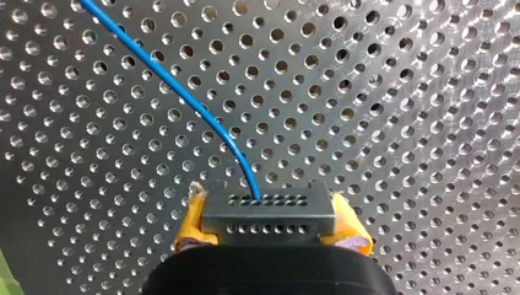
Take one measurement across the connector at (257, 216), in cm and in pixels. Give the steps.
True span ≈ 4.3 cm
Edges: (201, 220), (332, 212)
Span in pixels = √((332 - 201)² + (220 - 212)²) = 131 px
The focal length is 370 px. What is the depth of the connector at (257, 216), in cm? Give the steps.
Depth = focal length × true span / span in pixels = 370 × 4.3 / 131 = 12.1 cm
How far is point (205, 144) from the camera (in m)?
0.27
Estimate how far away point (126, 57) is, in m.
0.25
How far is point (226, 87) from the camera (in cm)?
25.2
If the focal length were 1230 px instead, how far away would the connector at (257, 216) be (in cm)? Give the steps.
Depth = focal length × true span / span in pixels = 1230 × 4.3 / 131 = 40.4 cm
